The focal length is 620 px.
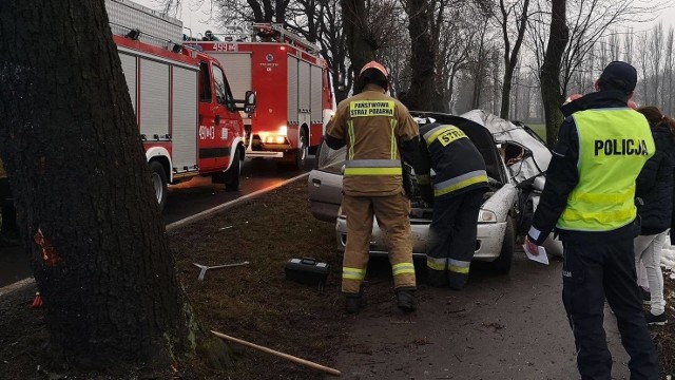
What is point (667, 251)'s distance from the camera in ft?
22.2

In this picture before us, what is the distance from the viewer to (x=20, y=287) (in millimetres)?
4719

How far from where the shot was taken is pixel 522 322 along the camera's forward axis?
4.55 meters

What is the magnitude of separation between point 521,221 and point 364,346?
363 cm

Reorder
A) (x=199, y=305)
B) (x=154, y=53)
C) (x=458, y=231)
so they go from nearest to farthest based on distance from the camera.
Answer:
(x=199, y=305) → (x=458, y=231) → (x=154, y=53)

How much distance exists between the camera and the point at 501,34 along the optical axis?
2362 cm

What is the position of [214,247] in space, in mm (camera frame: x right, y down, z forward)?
(-1268, 593, 6352)

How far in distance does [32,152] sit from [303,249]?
3.97m

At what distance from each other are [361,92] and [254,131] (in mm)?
9969

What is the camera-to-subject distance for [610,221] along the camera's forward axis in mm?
3268

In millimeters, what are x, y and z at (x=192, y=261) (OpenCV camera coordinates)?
(-1359, 667, 5770)

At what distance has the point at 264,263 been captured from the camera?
19.2 ft

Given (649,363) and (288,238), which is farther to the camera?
(288,238)

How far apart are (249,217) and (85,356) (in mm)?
5086

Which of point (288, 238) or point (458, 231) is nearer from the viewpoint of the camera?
point (458, 231)

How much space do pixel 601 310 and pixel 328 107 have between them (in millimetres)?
16676

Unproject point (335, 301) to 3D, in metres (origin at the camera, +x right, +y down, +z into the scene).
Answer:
(-0.01, 0.92, 5.07)

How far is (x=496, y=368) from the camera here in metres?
3.72

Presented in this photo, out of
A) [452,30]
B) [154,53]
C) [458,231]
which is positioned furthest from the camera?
[452,30]

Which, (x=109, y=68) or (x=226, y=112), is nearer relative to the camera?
(x=109, y=68)

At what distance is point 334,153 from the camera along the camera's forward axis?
7.23m

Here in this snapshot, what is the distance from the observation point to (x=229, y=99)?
11.0 m

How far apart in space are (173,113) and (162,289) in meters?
6.33
